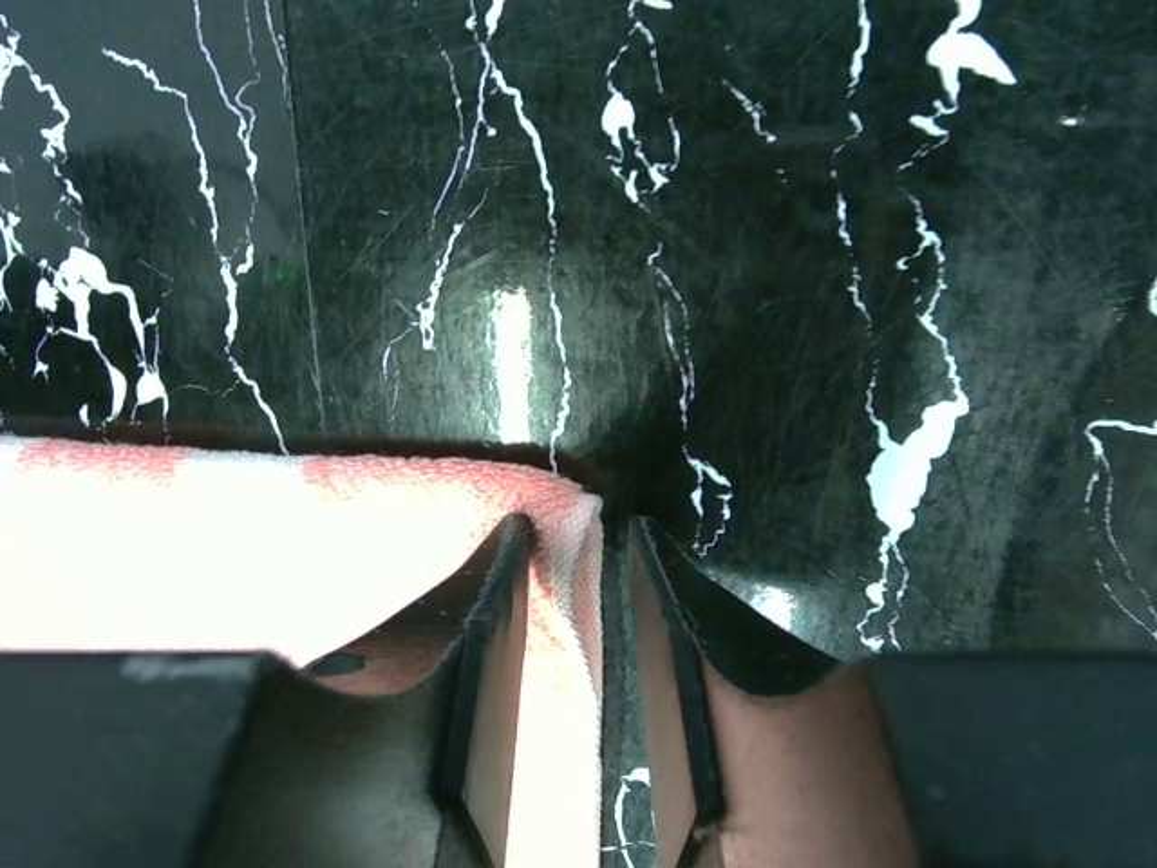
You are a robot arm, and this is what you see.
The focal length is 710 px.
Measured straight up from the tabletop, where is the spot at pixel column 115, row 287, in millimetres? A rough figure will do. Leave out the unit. 0
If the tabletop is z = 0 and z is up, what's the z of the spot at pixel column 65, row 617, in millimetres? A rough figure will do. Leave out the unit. 15
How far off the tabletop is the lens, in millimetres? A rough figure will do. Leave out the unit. 137
